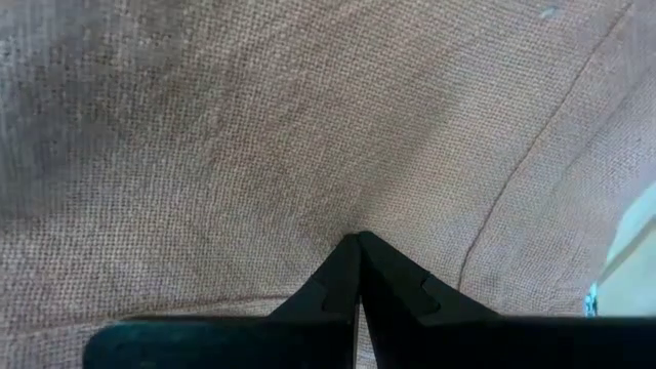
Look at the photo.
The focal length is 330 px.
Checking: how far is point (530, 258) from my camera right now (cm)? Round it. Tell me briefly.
The estimated depth of point (530, 258) from the camera is 14 cm.
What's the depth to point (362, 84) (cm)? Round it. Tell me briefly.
Seen from the camera, point (362, 84) lies at a depth of 9 cm.
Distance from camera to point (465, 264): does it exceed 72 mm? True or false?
true
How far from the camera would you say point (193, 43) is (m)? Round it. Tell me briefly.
From the viewpoint of this photo, point (193, 43) is 0.07 m away.
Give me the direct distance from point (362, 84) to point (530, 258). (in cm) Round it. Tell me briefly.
The segment joining point (362, 84) and point (530, 258) has a length of 11 cm.
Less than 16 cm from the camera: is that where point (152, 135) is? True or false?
true
